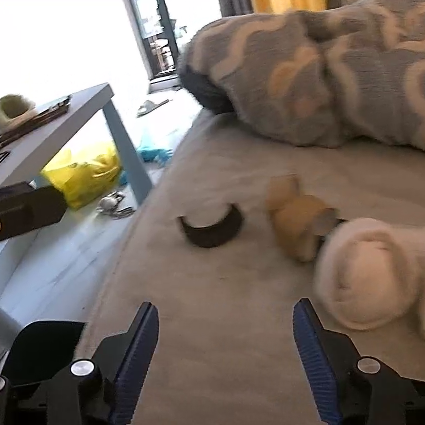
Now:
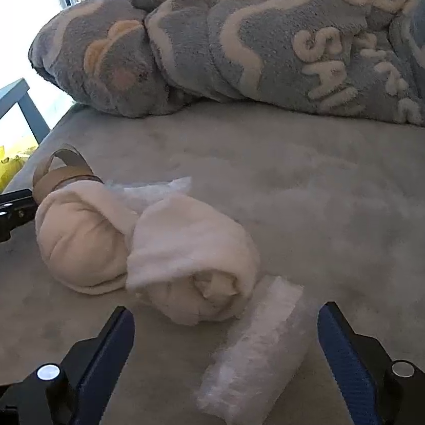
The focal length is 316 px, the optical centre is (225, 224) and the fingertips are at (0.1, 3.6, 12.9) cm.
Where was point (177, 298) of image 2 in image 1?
out of view
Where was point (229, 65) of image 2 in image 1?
[411, 114]
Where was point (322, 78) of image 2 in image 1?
out of view
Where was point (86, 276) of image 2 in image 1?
[374, 311]
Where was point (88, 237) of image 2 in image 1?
[388, 274]
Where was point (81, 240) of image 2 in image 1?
[384, 276]
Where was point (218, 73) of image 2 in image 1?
[400, 120]
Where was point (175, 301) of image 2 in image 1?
out of view
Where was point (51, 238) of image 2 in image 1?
[365, 277]
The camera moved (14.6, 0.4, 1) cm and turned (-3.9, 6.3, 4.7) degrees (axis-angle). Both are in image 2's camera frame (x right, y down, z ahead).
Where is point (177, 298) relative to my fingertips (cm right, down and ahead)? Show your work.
In image 1: out of view, so can't triangulate
Depth by eye ~ 12.7 cm
Right of the camera = (x - centre x) * depth / focal length = (177 - 225) * 12.7 / 316 = -1.9 cm
Down from the camera = (y - centre y) * depth / focal length = (298 - 224) * 12.7 / 316 = 3.0 cm
Offset = (right, down, depth) - fingertips = (-1.9, 3.0, 12.7) - (0.1, 3.6, 12.9) = (-2.0, -0.6, -0.2) cm
Between the fingers? maybe
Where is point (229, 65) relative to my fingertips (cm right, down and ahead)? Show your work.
In image 1: (411, 114)
Lens distortion: too large to triangulate
Depth by eye ~ 26.8 cm
Right of the camera ~ 0.5 cm
Down from the camera ~ -14.8 cm
Offset = (right, down, depth) - fingertips = (0.5, -14.8, 26.8) - (0.1, 3.6, 12.9) = (0.4, -18.4, 13.9) cm
Between the fingers? no
